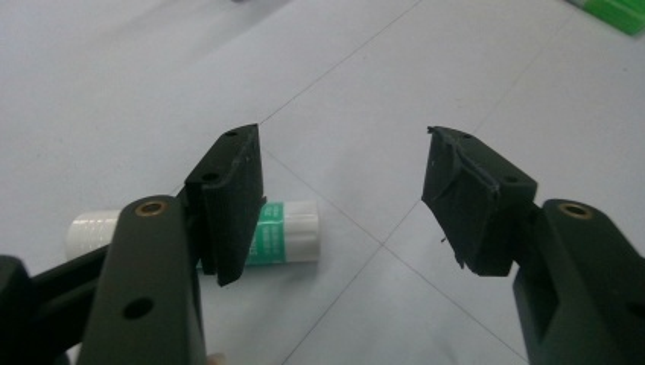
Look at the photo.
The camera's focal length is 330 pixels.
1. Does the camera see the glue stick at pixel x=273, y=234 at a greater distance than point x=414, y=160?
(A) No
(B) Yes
A
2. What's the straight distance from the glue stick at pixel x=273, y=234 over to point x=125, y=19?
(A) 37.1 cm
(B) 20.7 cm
B
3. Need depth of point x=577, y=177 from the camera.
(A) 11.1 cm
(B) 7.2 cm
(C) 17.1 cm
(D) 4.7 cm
C
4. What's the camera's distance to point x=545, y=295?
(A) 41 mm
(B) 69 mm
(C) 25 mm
B
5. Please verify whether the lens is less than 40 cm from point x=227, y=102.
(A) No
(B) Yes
B
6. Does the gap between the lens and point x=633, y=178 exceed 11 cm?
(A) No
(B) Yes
B
